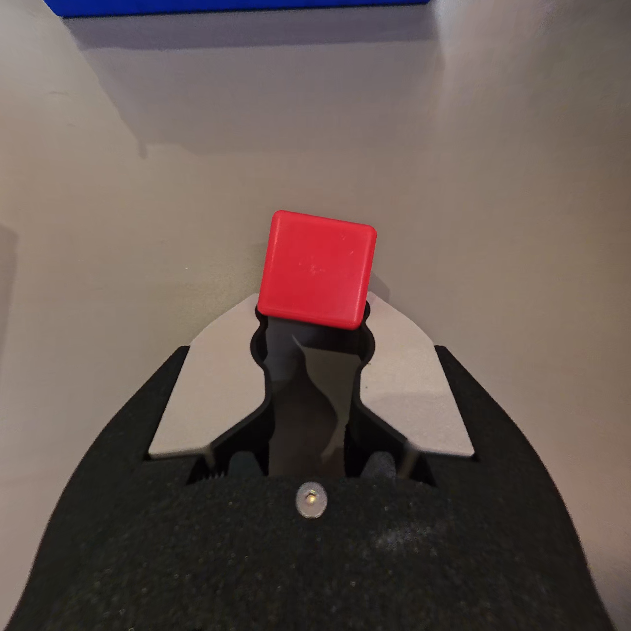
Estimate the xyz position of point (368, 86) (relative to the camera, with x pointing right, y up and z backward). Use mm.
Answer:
(35, 150, -174)

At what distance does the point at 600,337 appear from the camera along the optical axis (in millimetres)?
139

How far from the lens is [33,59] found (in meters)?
0.182

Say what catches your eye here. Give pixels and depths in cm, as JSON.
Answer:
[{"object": "red cube", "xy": [317, 269], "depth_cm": 10.2}]

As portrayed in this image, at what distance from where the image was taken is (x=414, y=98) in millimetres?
171

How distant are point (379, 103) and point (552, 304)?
160 mm

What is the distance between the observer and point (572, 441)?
0.129m

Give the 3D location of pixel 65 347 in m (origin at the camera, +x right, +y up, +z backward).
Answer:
(-0.134, -0.017, -0.142)

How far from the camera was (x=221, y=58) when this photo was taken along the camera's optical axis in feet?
0.590

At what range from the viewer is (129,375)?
0.454ft

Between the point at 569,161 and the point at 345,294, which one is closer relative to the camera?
the point at 345,294

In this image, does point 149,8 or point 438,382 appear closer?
point 438,382

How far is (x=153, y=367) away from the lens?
0.139 meters

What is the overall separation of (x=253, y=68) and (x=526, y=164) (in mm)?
186

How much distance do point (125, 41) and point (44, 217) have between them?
13.8 centimetres

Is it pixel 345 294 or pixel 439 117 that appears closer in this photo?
pixel 345 294

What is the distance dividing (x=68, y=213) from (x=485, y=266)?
24.5 centimetres

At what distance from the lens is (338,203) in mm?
157
